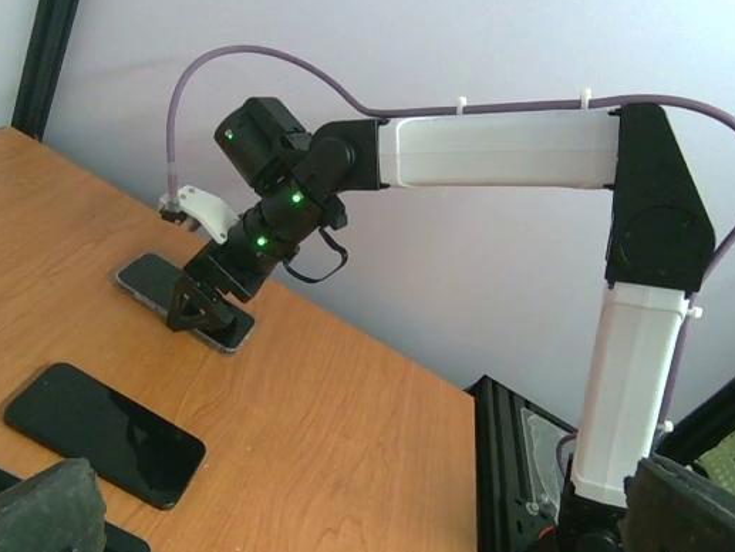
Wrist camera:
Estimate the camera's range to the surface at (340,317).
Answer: Around 812 millimetres.
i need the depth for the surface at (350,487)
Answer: Around 528 millimetres.
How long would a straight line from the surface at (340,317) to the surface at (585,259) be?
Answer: Around 342 millimetres.
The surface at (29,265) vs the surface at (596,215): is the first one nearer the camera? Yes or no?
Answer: Yes.
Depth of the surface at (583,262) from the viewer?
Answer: Around 727 millimetres.
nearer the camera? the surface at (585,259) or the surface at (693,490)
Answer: The surface at (693,490).
